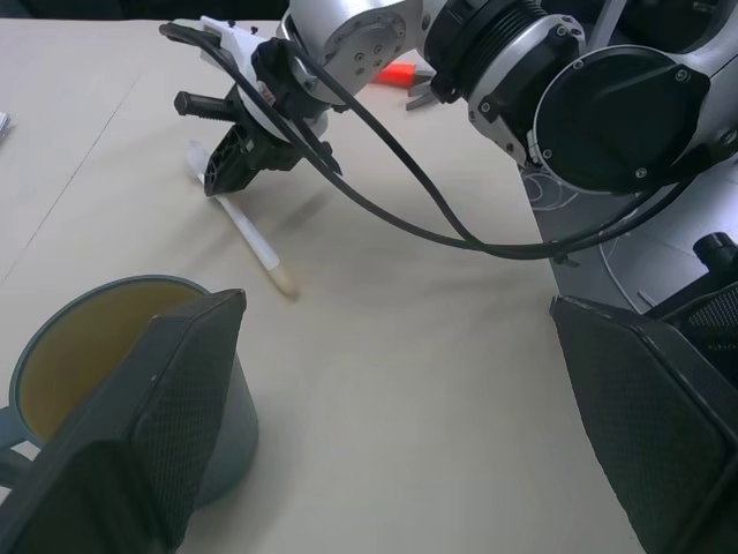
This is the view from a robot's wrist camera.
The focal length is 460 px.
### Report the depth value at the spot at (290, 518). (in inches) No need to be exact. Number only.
9

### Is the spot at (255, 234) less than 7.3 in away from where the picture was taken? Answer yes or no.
No.

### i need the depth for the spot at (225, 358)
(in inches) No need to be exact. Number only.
3

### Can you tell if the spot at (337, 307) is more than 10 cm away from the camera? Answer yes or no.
Yes.

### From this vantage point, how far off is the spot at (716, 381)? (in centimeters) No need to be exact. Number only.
6

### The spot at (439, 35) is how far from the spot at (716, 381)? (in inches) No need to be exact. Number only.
10

